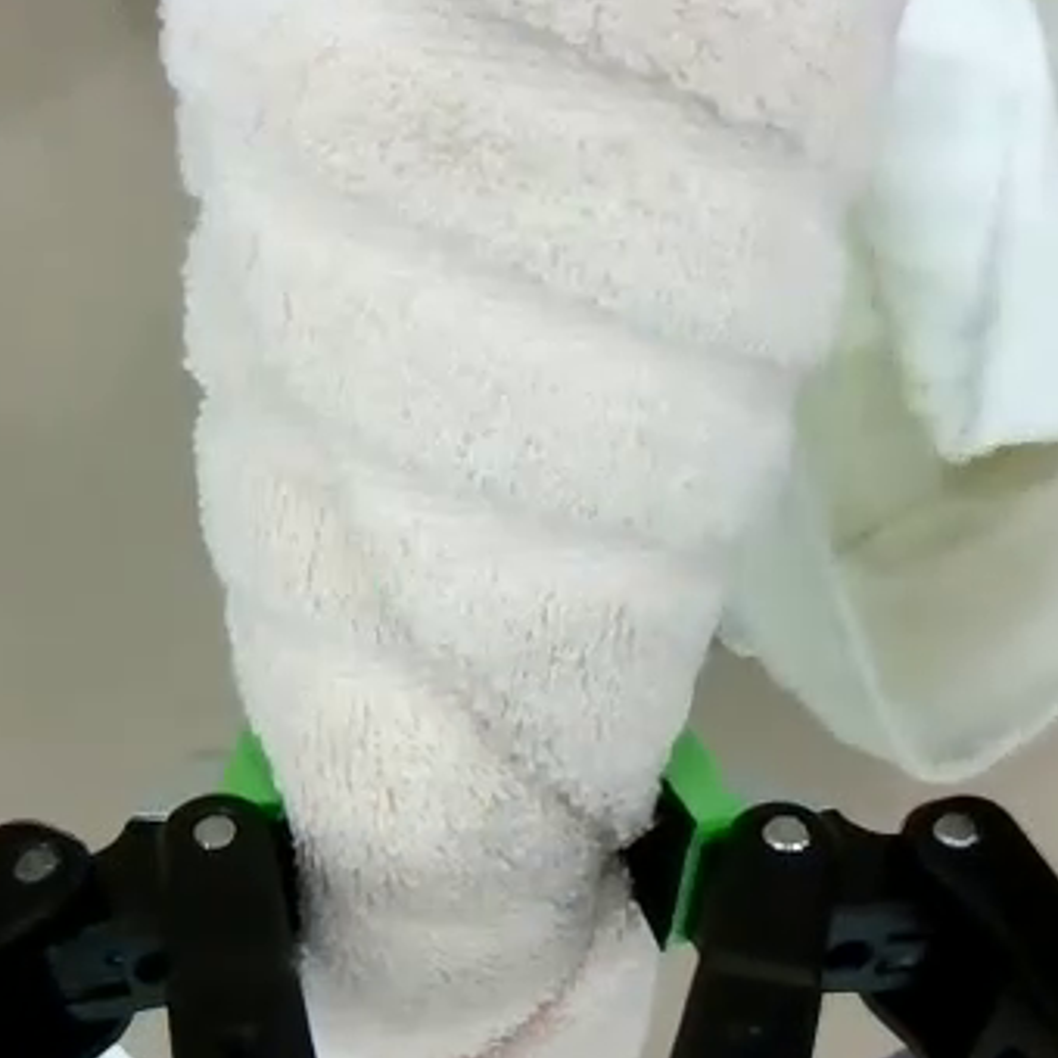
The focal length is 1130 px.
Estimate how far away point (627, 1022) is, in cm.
12.4
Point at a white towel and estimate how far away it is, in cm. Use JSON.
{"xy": [530, 4], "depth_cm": 8.6}
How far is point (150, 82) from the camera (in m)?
0.340
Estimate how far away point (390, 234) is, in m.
0.094
